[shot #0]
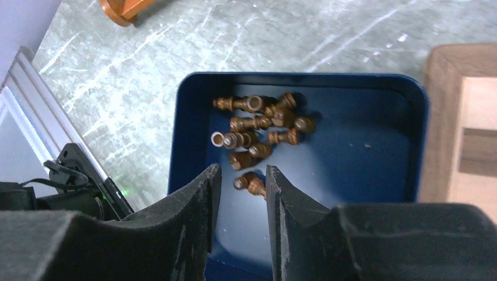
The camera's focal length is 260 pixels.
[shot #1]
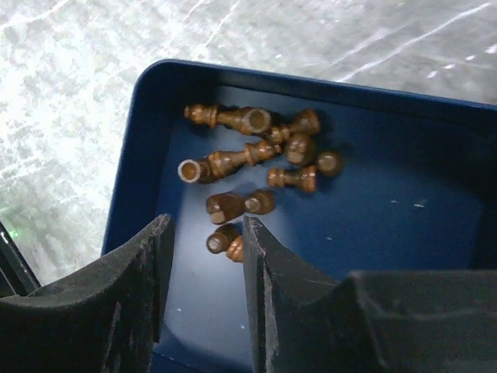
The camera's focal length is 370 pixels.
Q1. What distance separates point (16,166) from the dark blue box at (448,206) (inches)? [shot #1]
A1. 11.8 inches

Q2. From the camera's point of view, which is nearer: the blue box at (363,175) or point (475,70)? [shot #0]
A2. point (475,70)

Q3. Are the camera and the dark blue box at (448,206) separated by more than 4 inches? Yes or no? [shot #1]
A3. yes

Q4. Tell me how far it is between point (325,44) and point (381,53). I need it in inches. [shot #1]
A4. 1.3 inches

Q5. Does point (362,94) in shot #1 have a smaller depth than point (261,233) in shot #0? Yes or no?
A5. yes

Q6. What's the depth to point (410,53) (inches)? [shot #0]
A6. 7.8 inches

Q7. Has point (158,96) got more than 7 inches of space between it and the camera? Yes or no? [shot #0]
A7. yes

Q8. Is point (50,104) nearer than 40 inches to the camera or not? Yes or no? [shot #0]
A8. yes

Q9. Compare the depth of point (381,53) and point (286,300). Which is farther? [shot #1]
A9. point (381,53)

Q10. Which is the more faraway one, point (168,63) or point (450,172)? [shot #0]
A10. point (168,63)

